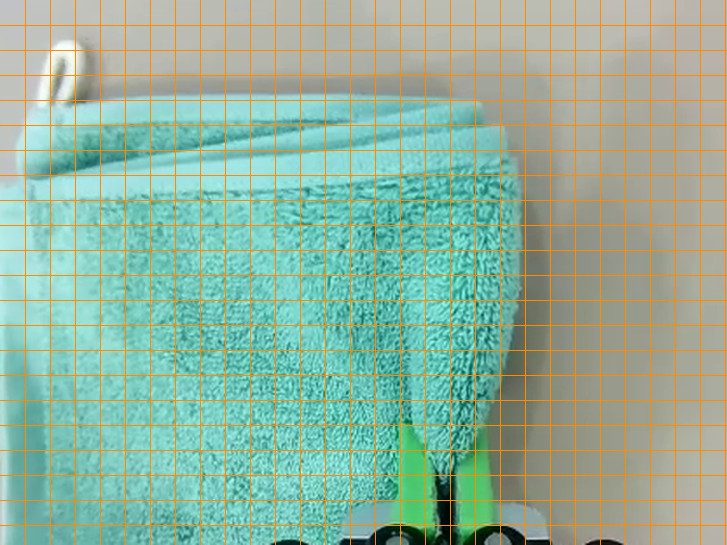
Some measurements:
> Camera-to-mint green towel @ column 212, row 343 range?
Approx. 6.1 inches
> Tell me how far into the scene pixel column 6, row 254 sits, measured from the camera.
Approx. 6.9 inches
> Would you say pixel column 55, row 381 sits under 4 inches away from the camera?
Nope
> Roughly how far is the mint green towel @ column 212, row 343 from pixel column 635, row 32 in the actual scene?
Approx. 5.3 inches
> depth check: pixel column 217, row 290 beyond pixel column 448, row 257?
Yep
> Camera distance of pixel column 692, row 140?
Approx. 5.7 inches
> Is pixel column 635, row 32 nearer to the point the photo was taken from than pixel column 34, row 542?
Yep
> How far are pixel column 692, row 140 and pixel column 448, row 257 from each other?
Approx. 3.0 inches
